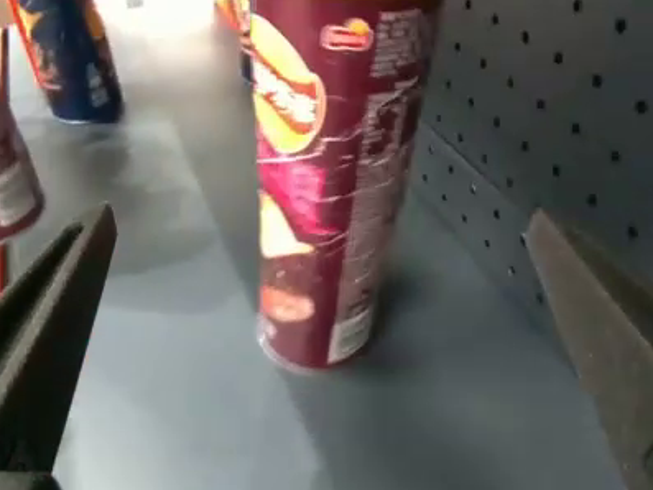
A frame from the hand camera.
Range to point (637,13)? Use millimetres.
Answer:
Looks like 232mm.
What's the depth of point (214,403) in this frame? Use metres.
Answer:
Looks like 0.290m.
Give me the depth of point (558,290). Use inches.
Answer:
Depth: 4.5in.
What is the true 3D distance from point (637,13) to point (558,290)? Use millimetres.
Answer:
Best guess: 178mm.
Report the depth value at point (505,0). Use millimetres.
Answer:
Roughly 296mm.
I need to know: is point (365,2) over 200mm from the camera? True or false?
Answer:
False.
